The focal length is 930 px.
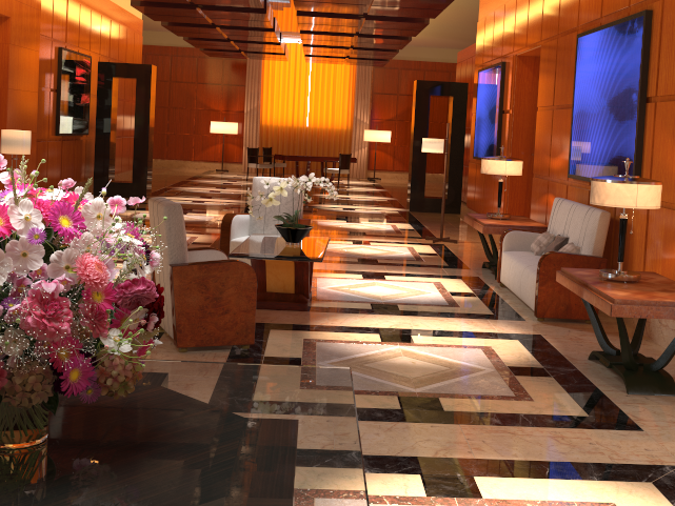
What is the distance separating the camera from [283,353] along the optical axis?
20.4 ft

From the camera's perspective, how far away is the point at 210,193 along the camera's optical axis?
19700 mm

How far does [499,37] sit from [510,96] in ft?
4.55

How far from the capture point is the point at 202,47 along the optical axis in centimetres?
2250

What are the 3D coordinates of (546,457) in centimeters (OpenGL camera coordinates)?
(99, -97, -448)

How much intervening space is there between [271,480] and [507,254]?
7.32 m

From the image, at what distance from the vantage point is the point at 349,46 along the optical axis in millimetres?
20597

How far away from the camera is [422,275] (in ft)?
32.5

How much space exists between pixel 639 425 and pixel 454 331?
2.27m

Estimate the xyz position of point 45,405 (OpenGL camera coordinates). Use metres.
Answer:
(-0.64, -0.34, -2.12)

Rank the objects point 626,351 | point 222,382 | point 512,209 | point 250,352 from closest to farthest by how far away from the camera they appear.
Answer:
point 222,382 → point 626,351 → point 250,352 → point 512,209

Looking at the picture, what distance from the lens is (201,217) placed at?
1468 cm

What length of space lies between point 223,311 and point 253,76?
75.8ft

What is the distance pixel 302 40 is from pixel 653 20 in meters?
12.5

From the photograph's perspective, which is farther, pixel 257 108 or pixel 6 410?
pixel 257 108

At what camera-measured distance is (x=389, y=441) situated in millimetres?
4607

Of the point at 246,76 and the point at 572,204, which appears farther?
the point at 246,76

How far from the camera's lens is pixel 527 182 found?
12768mm

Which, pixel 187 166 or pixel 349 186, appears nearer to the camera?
pixel 349 186

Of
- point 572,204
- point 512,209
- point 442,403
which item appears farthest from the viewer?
point 512,209

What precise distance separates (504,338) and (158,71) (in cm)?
2340

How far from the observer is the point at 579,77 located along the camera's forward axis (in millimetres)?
9082

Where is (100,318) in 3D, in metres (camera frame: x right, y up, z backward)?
(-0.51, -0.14, -2.03)
